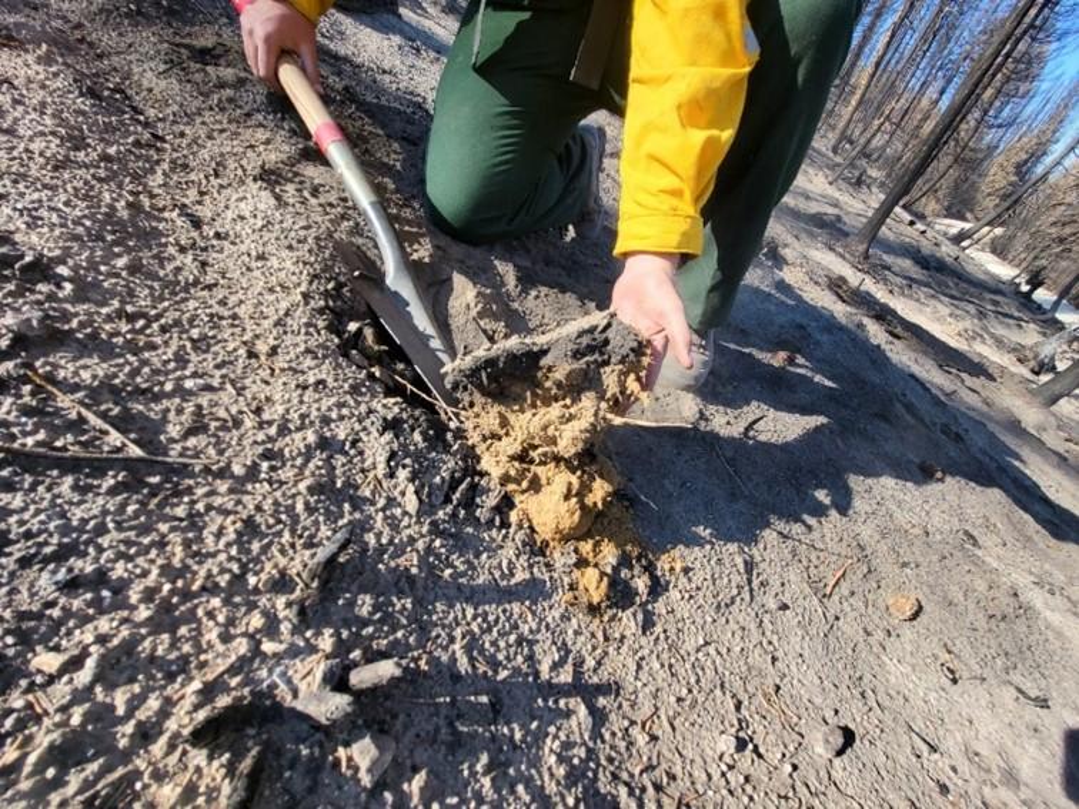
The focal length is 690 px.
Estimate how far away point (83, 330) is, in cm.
70.3
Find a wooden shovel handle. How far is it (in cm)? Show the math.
Position in the image: (303, 94)
Endpoints: (281, 56), (320, 144)
Span in pixels = sqrt((320 - 281)^2 + (144 - 56)^2) = 96 px
Physical span ≈ 13.9 cm
Depth = focal length * physical span / span in pixels = 690 * 13.9 / 96 = 99.9 cm
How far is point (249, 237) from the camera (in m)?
0.918
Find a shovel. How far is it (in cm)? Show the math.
Position in the image: (397, 268)
Endpoints: (289, 54), (451, 405)
Span in pixels = sqrt((451 - 289)^2 + (405 - 54)^2) = 387 px
Physical span ≈ 53.8 cm
Depth = focal length * physical span / span in pixels = 690 * 53.8 / 387 = 95.9 cm
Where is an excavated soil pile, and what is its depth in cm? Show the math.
Position in the image: (557, 438)
Endpoints: (537, 338), (591, 604)
Span in pixels = sqrt((591 - 537)^2 + (604 - 338)^2) = 271 px
Physical span ≈ 31.7 cm
Depth = focal length * physical span / span in pixels = 690 * 31.7 / 271 = 80.7 cm
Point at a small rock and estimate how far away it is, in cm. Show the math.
Position in the image: (324, 705)
Endpoints: (293, 704), (354, 708)
Span in pixels = sqrt((354 - 293)^2 + (708 - 704)^2) = 61 px
Physical span ≈ 4.9 cm
Depth = focal length * physical span / span in pixels = 690 * 4.9 / 61 = 55.4 cm
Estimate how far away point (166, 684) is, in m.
0.528
